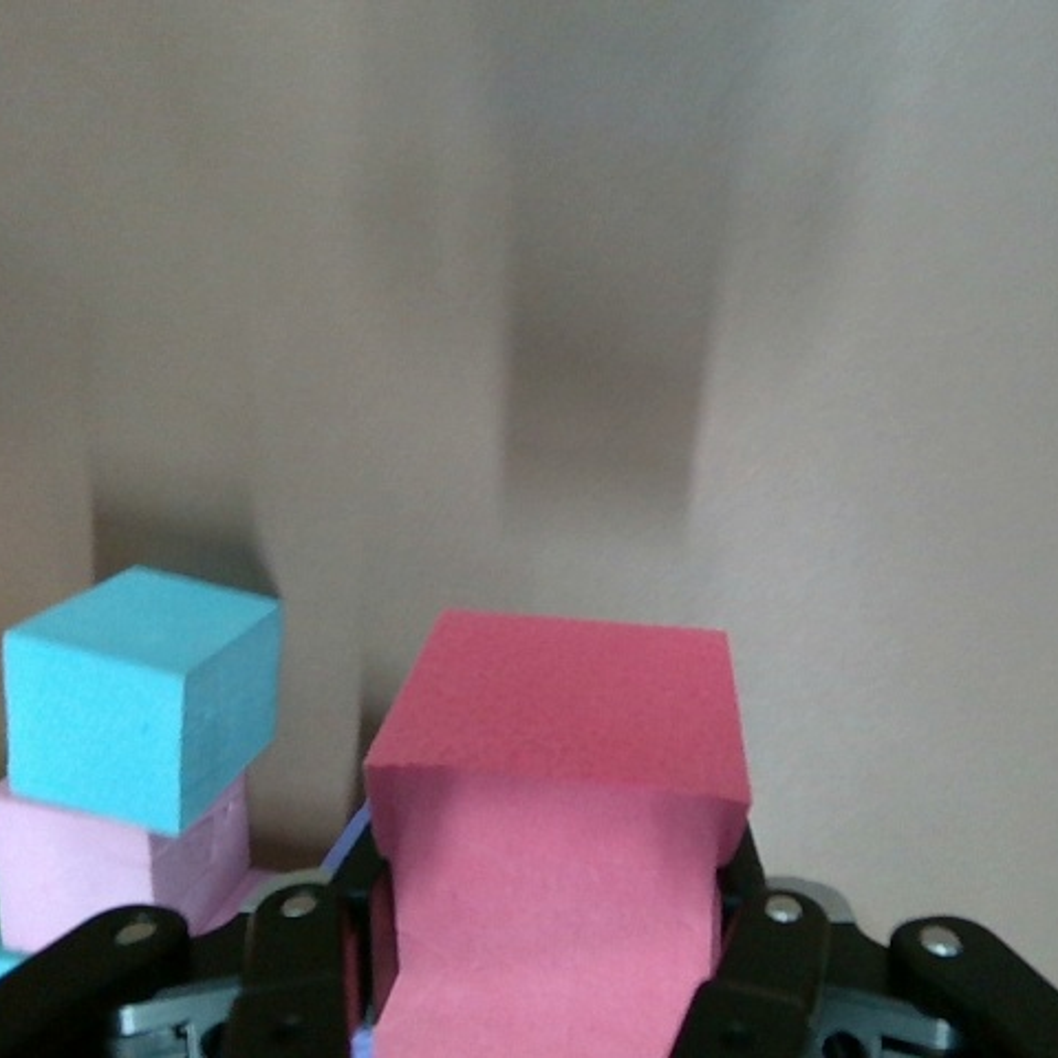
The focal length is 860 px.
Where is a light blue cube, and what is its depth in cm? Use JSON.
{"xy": [142, 682], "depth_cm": 25.6}
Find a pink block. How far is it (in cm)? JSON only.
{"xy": [69, 865], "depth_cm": 28.3}
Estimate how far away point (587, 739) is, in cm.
13.5
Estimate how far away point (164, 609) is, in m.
0.290
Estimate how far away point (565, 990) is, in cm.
13.9
